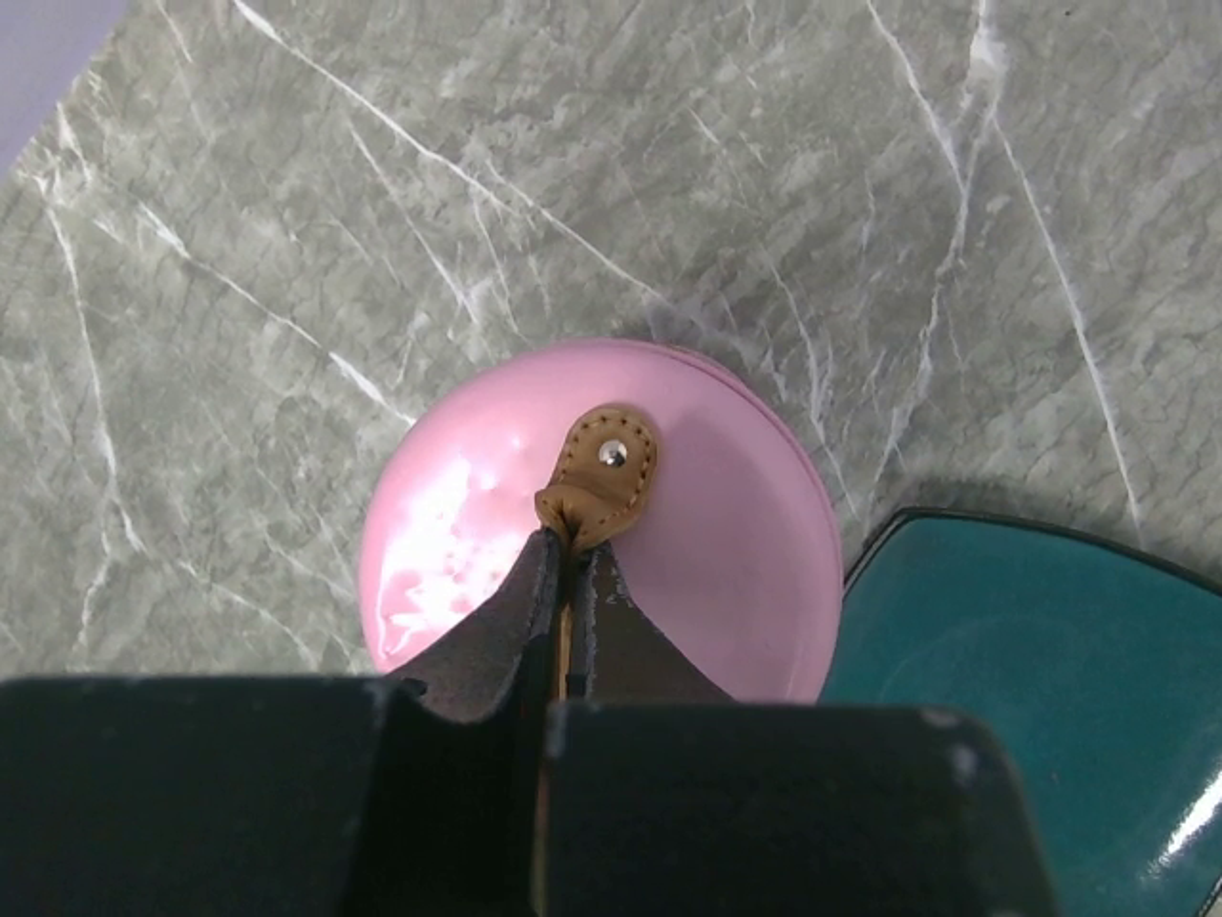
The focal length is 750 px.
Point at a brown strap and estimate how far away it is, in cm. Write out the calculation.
Pixel: (596, 495)
Edge pixels: (559, 458), (646, 503)
Apparent span = √((646 - 559)² + (503 - 458)²) = 98 px
Physical span ≈ 1.9 cm
Depth = focal length · physical span / apparent span = 750 · 1.9 / 98 = 14.5 cm
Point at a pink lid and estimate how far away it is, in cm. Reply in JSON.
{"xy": [732, 553], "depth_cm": 15.1}
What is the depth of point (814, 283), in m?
0.301
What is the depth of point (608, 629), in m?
0.095
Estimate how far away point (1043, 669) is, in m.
0.297
